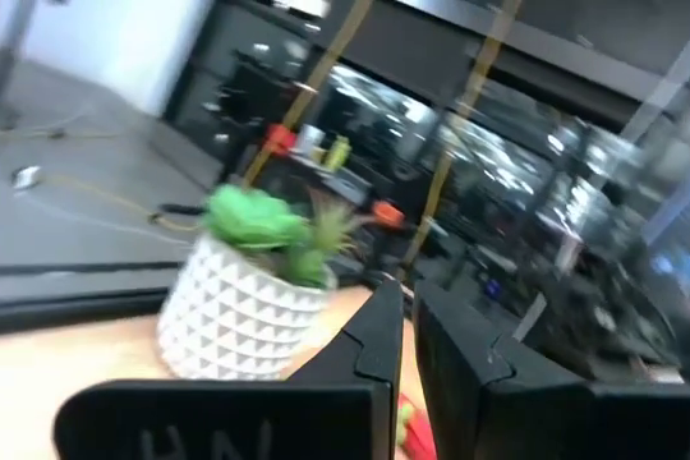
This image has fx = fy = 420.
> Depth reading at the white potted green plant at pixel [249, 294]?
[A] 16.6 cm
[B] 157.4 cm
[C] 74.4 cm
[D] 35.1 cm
[D]
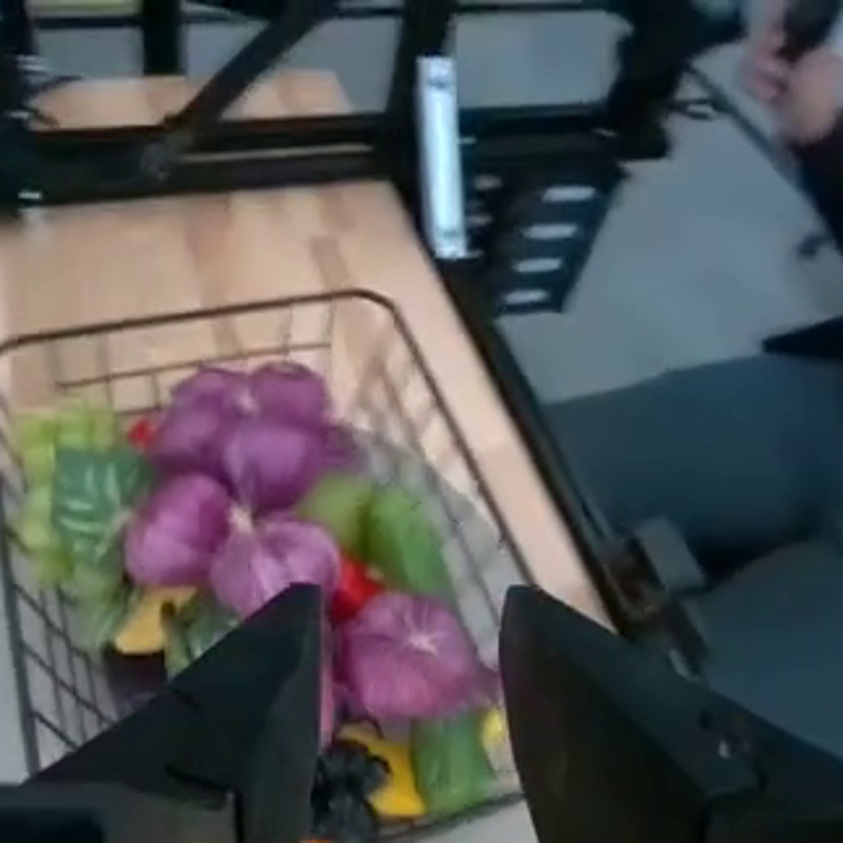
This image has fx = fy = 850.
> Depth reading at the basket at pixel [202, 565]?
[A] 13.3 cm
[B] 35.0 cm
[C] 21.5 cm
[B]
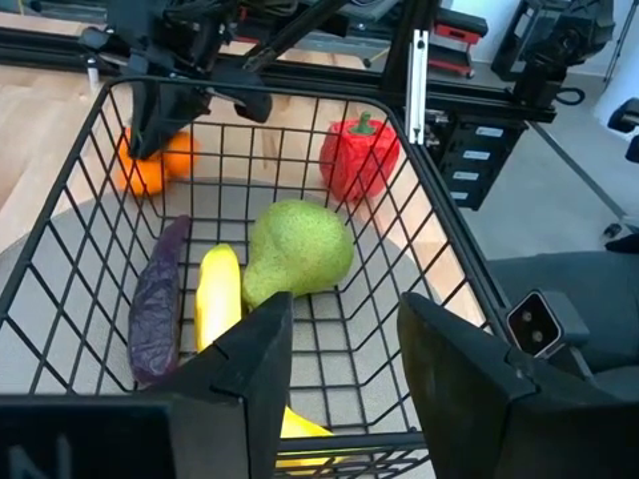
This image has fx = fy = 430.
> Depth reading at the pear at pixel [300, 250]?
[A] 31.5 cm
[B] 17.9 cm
[A]
